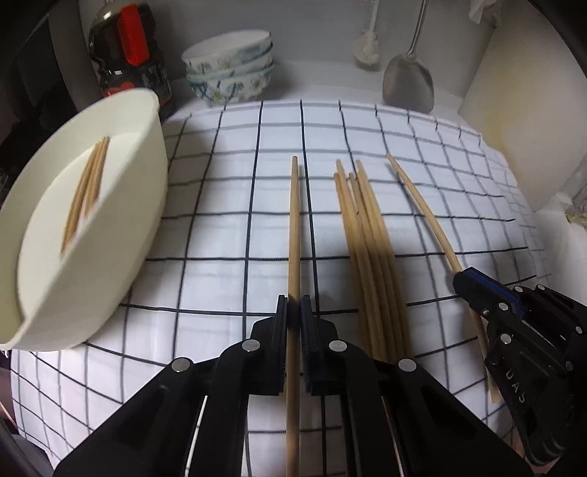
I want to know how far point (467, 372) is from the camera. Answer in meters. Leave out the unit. 0.114
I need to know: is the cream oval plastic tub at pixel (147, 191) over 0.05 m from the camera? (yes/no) yes
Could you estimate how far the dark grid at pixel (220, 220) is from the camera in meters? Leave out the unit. 0.168
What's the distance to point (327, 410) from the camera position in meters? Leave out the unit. 0.109
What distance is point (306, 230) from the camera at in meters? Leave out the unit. 0.168
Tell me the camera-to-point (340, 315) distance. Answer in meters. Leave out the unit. 0.139
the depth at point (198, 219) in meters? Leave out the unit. 0.168
